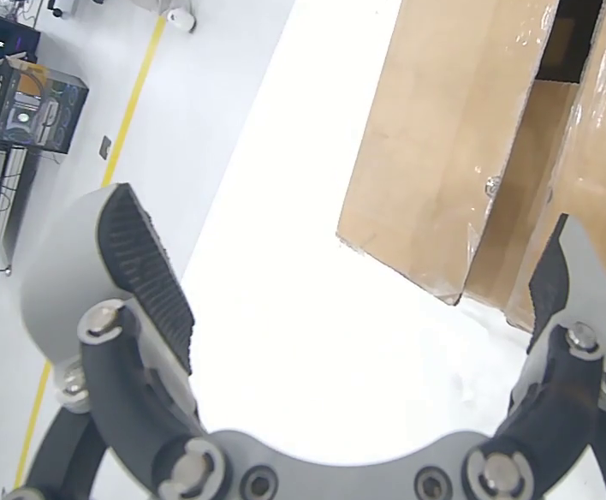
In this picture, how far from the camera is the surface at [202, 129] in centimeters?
about 177.8 cm
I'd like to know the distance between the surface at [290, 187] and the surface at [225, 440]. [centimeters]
about 48.0 cm
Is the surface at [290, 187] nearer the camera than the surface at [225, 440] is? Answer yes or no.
no
